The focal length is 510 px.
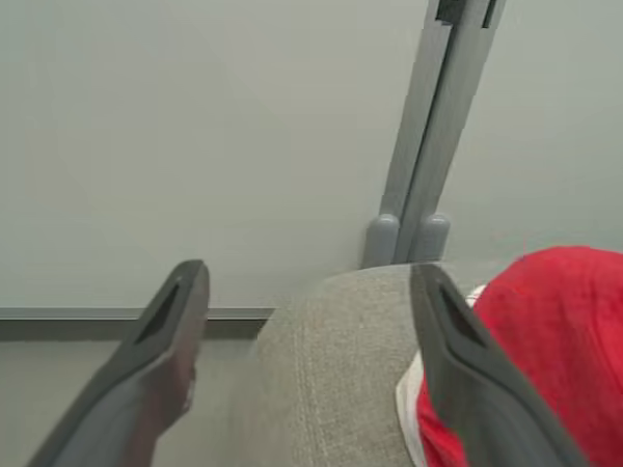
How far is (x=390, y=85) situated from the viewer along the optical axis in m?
0.543

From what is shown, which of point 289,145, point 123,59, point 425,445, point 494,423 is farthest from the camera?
point 289,145

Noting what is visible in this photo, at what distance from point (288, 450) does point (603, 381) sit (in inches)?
6.25

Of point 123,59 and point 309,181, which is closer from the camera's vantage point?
point 123,59

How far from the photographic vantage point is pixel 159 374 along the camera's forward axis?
0.081 metres

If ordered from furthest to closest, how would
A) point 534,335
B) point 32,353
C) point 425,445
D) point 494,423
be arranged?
point 32,353 → point 425,445 → point 534,335 → point 494,423

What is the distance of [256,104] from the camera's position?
53.0cm

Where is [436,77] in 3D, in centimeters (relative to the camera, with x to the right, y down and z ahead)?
(13.4, -16.7, 55.0)

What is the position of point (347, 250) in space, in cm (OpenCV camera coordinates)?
(4.6, 2.3, 65.7)

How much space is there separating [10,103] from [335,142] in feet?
1.101

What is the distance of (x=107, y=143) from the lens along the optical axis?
0.525 m

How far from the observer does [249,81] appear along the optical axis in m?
0.515

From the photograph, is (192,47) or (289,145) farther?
(289,145)

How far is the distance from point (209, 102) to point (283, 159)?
0.104m

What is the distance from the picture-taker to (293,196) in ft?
1.966

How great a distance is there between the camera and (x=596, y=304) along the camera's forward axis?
6.63 inches

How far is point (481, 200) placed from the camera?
647 mm

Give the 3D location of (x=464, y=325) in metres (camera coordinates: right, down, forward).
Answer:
(0.027, 0.016, 0.091)

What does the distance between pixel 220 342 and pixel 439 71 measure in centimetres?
46.4

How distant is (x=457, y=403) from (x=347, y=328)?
0.227 meters

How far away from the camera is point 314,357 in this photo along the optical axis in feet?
0.978

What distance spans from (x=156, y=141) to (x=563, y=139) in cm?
47.0

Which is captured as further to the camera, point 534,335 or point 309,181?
point 309,181
